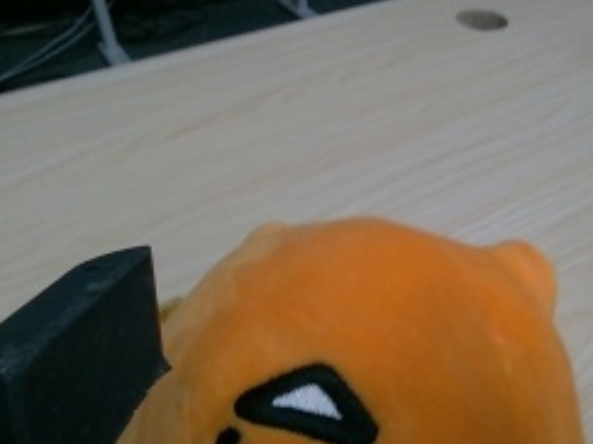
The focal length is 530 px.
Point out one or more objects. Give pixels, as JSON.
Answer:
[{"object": "orange plush toy", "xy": [350, 379]}]

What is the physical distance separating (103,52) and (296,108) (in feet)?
5.776

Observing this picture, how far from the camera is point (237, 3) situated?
2.302m

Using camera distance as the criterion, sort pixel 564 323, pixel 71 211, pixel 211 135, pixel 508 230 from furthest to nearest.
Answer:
1. pixel 211 135
2. pixel 71 211
3. pixel 508 230
4. pixel 564 323

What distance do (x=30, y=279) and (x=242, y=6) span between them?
2.224m

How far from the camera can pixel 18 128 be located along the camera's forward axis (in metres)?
0.374

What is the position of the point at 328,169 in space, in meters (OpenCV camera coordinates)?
(0.020, -0.032, 0.327)

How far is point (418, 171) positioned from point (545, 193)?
0.077 m

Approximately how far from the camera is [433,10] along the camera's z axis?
0.504 meters

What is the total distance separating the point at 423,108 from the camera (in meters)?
0.375

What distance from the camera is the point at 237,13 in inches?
87.93

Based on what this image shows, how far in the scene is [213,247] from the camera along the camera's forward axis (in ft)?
0.927

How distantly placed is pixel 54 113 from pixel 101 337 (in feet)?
1.157

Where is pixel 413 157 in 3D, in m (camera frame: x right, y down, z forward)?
(0.075, -0.041, 0.333)

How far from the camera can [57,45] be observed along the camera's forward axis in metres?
2.002

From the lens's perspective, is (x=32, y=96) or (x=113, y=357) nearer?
(x=113, y=357)

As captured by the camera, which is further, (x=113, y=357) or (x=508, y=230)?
(x=508, y=230)

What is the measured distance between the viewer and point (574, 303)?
24.3 cm
